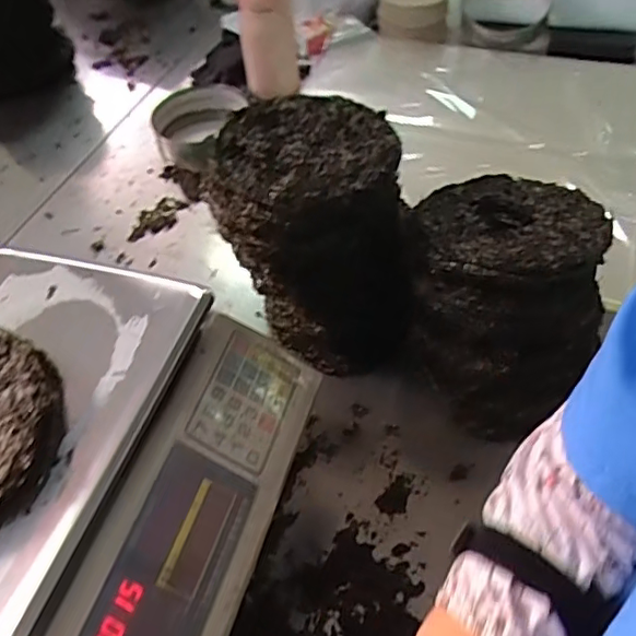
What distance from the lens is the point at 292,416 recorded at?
56.8cm

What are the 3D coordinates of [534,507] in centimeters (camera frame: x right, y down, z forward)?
(11.1, 9.7, 31.7)

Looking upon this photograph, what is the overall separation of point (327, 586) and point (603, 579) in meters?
0.418

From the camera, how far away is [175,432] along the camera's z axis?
0.498 metres

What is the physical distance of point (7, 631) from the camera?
380 millimetres

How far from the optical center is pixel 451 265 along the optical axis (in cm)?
62.5

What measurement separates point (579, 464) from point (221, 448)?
295mm

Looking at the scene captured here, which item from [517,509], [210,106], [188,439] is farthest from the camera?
[210,106]

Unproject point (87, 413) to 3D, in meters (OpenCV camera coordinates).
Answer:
(-0.177, 0.074, 0.477)

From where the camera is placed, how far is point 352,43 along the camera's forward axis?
4.727 ft

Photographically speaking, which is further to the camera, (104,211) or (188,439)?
(104,211)

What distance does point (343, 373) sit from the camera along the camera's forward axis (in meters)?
0.856

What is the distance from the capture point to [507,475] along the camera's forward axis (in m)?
0.344

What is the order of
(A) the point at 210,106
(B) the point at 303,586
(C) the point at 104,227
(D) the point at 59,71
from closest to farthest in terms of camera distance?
(B) the point at 303,586 → (C) the point at 104,227 → (A) the point at 210,106 → (D) the point at 59,71

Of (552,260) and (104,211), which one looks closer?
(552,260)

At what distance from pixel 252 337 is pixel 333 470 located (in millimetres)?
255

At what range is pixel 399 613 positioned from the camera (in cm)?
64.5

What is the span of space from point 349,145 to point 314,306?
0.633 ft

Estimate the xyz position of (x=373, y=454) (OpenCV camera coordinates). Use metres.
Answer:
(0.068, 0.169, 0.767)

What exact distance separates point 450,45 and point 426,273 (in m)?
1.273

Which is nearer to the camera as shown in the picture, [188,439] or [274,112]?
[188,439]

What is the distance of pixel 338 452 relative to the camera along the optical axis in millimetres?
768

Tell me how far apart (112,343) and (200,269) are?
1.697 ft
